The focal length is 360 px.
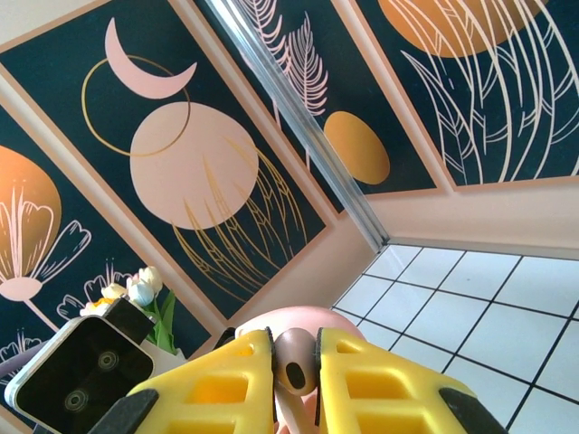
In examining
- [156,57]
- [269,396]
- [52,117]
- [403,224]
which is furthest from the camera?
[403,224]

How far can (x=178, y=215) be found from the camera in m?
0.70

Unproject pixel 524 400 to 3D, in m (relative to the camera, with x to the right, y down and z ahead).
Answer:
(0.256, 0.196, 0.385)

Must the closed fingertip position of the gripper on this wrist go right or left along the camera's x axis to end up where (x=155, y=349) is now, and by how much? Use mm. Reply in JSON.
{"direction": "left", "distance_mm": 69}

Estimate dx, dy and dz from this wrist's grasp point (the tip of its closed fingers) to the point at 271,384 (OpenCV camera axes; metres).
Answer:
(-0.005, -0.004, -0.027)

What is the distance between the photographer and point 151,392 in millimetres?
62

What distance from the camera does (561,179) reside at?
46.8cm

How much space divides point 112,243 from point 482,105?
2.092ft

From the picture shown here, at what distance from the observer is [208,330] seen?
0.72 m

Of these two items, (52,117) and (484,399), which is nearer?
(484,399)

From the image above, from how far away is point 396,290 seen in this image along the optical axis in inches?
26.18

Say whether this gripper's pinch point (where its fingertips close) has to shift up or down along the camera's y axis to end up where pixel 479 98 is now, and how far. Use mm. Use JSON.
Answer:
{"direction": "up", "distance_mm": 200}

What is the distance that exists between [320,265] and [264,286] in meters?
0.14

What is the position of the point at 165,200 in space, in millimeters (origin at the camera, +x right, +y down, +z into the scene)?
(-238, -39, 684)

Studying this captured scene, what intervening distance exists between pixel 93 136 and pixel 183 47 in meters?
0.24

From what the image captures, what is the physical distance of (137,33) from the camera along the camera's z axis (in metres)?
0.66

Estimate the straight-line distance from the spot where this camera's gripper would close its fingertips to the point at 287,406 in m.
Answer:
0.02

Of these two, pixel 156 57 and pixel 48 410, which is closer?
pixel 48 410

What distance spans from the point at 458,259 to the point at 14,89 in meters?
0.80

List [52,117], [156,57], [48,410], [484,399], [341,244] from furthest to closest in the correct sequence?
[341,244]
[156,57]
[52,117]
[484,399]
[48,410]

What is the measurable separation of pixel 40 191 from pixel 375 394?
0.69 metres

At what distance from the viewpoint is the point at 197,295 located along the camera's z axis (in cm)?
71.1

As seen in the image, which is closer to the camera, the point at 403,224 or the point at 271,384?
the point at 271,384

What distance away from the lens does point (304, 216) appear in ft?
2.67

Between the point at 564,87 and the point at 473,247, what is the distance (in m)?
0.31

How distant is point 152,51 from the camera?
66.9cm

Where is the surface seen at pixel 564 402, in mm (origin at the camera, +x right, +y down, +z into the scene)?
(280, 185, 361)
